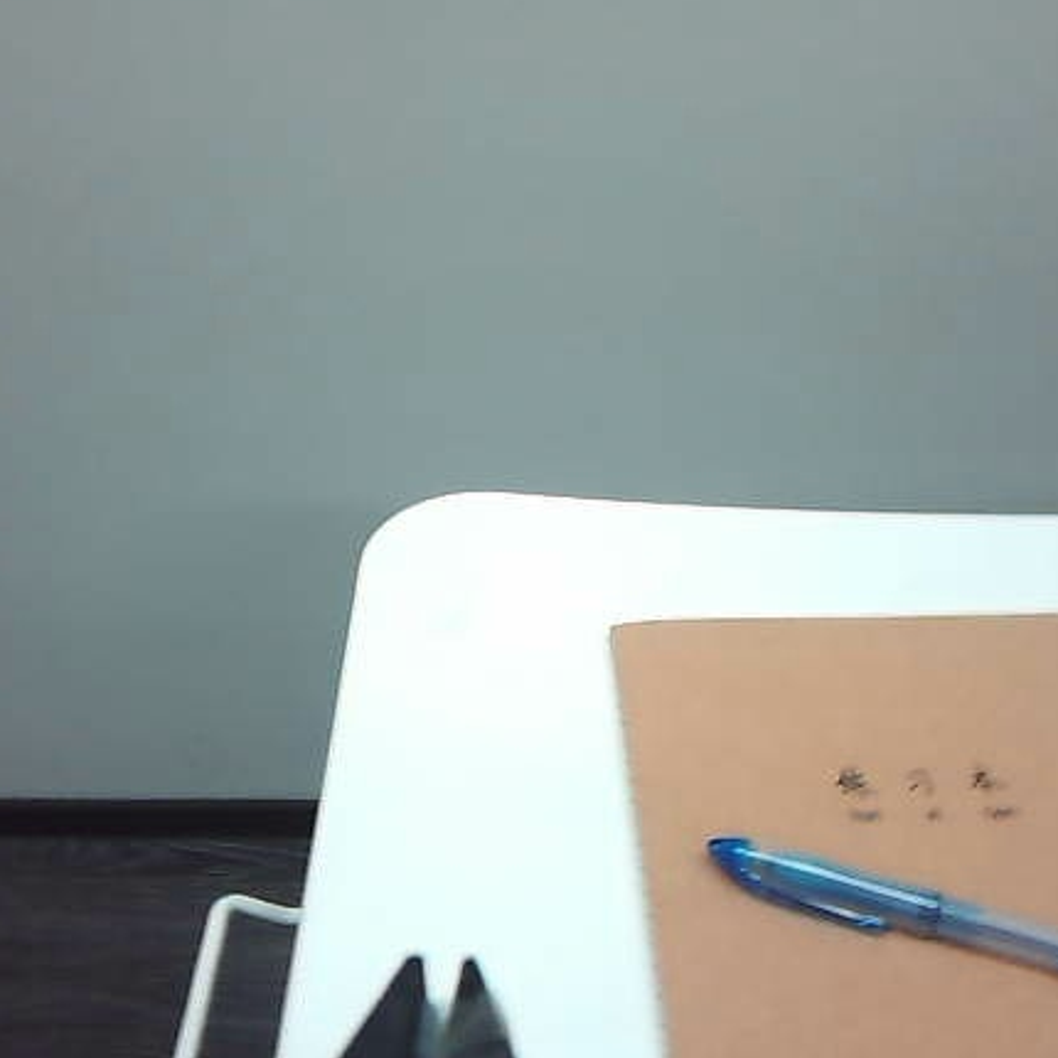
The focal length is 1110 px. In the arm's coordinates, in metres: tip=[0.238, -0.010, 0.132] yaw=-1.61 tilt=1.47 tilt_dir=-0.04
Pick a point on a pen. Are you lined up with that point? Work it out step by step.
Pen: pixel (980, 928)
Going straight down, the gripper lands: below the image
Offset right in the image ≈ 0.124 m
Offset up in the image ≈ 0.145 m
Image right, in the arm's axes = (cos(yaw), sin(yaw)) = (cos(-1.61), sin(-1.61)) = (-0.039, -0.999)
Image up, in the arm's axes = (-sin(yaw), cos(yaw)) = (0.999, -0.039)
Move = offset right × image right + offset up × image up = 0.124 × (-0.039, -0.999) + 0.145 × (0.999, -0.039) = (0.140, -0.130) m
Target = tip + move = (0.238, -0.010) + (0.140, -0.130) = (0.378, -0.140) m
Length of the move = √(0.140² + (-0.130)²) = 0.191 m
Lined up (within 0.02 m)? 0.191 ≥ 0.02, so no
